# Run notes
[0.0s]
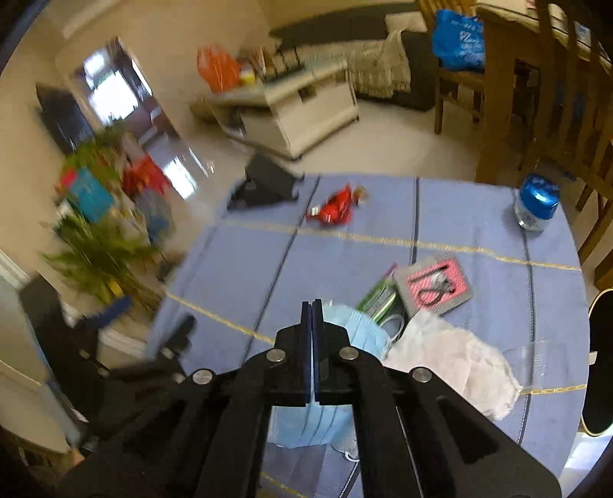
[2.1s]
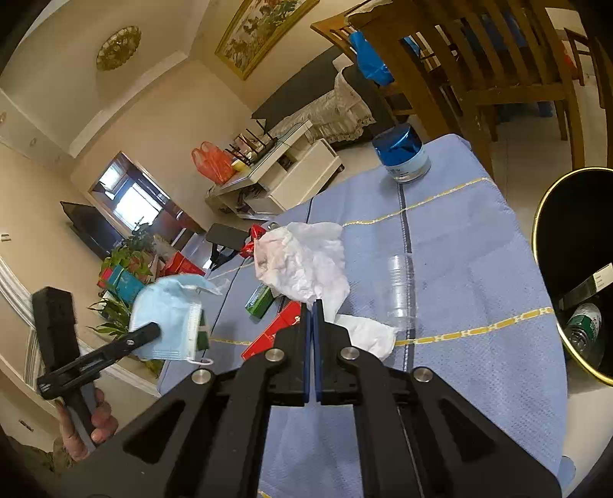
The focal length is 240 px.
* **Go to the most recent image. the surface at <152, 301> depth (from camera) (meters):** 0.234
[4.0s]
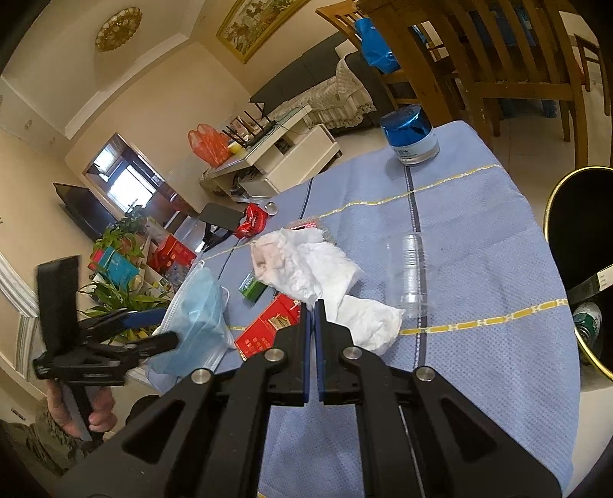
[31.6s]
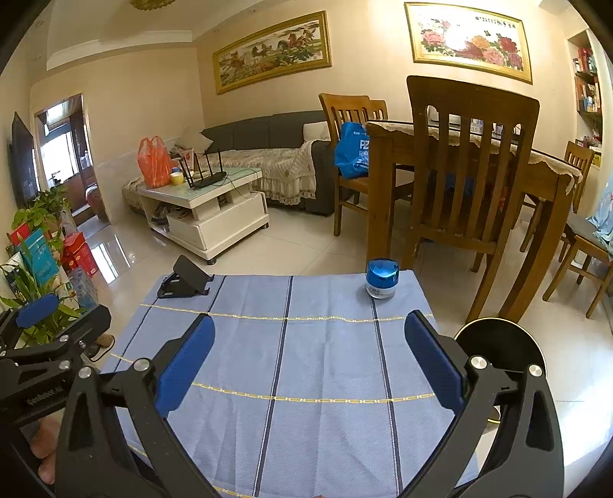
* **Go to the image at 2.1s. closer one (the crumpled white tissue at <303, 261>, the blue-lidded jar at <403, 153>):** crumpled white tissue
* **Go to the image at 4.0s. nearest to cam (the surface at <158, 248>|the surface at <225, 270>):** surface at <225, 270>
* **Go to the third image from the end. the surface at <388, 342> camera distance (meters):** 0.139
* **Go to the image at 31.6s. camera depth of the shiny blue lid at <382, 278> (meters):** 0.409
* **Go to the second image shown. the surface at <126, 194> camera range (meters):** 2.714
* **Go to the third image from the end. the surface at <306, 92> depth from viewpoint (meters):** 2.195
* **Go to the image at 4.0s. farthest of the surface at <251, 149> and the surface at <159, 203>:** surface at <159, 203>
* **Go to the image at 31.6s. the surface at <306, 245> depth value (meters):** 1.475
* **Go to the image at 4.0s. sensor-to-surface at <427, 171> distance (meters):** 0.247
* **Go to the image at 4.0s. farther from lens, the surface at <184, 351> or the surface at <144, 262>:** surface at <144, 262>
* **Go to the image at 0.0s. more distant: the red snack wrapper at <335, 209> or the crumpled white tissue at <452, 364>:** red snack wrapper
